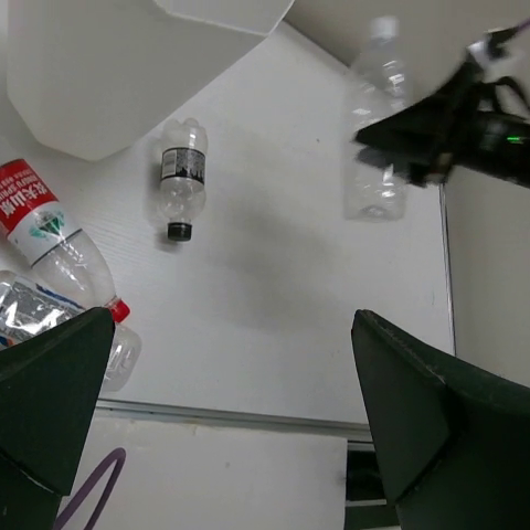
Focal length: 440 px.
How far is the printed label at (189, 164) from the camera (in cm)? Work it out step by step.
Actual size: about 5.4 cm
Opposite edges: (162, 163), (205, 166)
Size in the image = sqrt((205 - 162)^2 + (166 - 163)^2) = 43 px
Distance = focal length * actual size / size in the image = 440 * 5.4 / 43 = 55.3 cm
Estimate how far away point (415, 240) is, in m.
0.897
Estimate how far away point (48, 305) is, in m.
0.405
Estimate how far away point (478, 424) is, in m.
0.069
